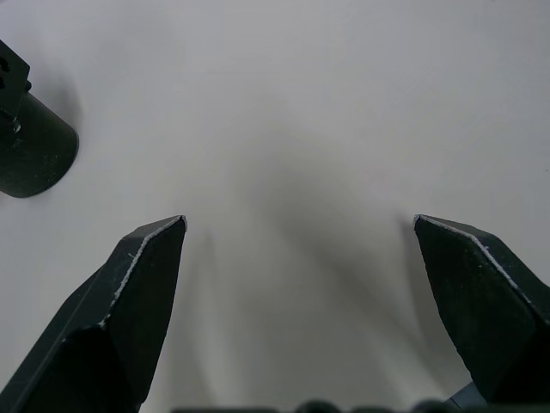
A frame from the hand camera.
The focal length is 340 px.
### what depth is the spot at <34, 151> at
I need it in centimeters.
Roughly 16.6 cm from the viewpoint.

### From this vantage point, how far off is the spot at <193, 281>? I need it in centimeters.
Its depth is about 12.5 cm.

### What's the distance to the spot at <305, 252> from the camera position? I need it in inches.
About 4.7 in.

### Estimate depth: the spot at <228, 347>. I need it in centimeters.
11.1 cm, roughly.

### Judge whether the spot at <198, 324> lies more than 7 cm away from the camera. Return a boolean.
True

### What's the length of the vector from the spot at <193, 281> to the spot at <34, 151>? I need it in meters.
Just about 0.111 m.

